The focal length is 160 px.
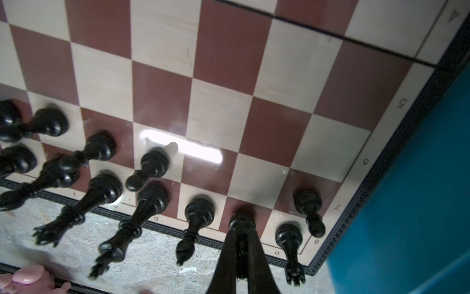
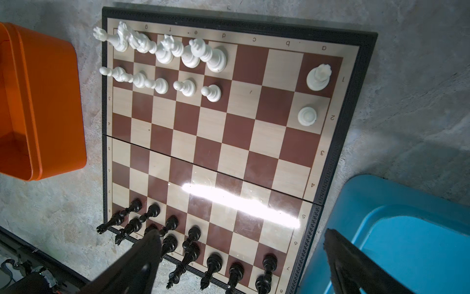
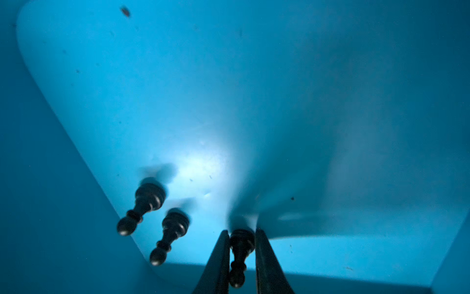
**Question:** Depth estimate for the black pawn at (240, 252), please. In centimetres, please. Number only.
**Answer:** 9.0

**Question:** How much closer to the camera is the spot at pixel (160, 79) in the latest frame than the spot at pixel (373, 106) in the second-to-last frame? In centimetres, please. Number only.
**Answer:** 8.2

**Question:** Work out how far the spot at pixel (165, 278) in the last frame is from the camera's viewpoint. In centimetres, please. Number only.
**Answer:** 13.7

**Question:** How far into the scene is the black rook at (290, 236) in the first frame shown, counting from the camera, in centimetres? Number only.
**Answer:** 10.7

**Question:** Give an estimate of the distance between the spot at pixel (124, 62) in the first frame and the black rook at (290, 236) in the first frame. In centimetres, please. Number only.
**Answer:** 13.1

